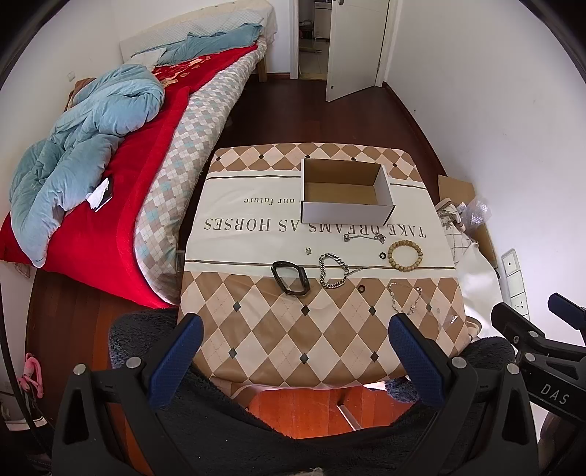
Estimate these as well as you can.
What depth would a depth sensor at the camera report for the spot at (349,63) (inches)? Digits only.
51.5
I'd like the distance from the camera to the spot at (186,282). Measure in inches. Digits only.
15.6
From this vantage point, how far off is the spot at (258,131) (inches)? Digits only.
52.0
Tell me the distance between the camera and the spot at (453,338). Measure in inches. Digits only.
13.4
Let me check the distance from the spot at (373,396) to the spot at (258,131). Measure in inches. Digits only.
61.3
